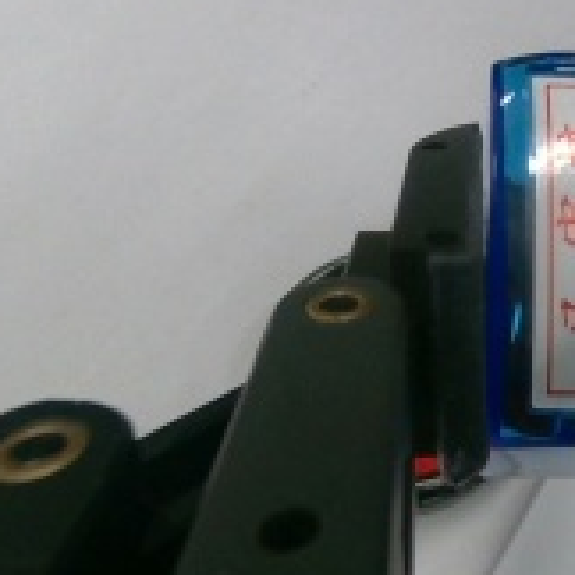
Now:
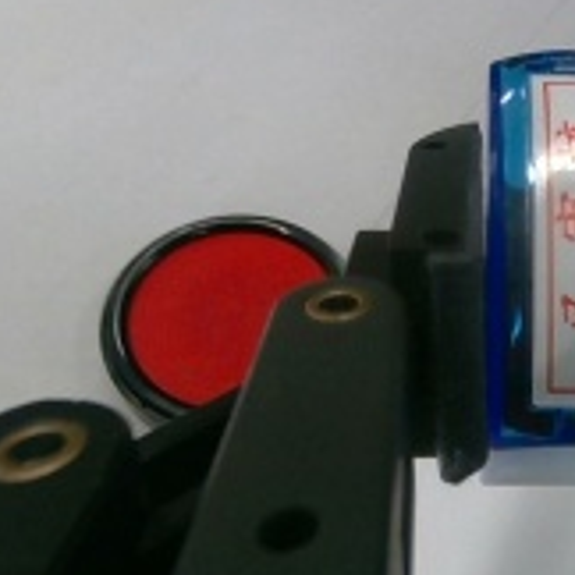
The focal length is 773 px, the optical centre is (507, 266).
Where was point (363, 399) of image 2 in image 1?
on the gripper
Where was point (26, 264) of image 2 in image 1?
[163, 311]
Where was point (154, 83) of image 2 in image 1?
[272, 91]
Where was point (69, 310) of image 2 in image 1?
[213, 362]
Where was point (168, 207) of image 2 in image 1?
[303, 236]
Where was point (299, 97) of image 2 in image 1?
[428, 98]
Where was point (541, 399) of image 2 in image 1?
moved
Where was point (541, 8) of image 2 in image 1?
out of view
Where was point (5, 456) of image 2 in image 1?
on the gripper
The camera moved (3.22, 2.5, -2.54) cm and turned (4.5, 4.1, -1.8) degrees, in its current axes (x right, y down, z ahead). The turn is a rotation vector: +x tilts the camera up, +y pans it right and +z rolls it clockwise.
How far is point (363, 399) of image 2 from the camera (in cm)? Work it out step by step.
Same point in image 1: it moves with the camera, so can't triangulate
Estimated depth ≈ 6.6 cm
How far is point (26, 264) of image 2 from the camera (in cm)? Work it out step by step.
Same point in image 1: (163, 311)
Lens distortion: small
Without the rotation = (163, 311) rotated by (-4.5, -4.1, 1.8) degrees = (89, 363)
Disparity in y = 363 − 264 = 99 px
Pixels from centre = 363 − 266 = 97 px
Depth = (focal length × move down − pixels from centre × move ahead) ÷ disparity = (773 × 2.5 − 97 × (-2.54)) ÷ 99 = (1932.5 − (-246.38)) ÷ 99 = 2178.88 ÷ 99 = 22.0 cm
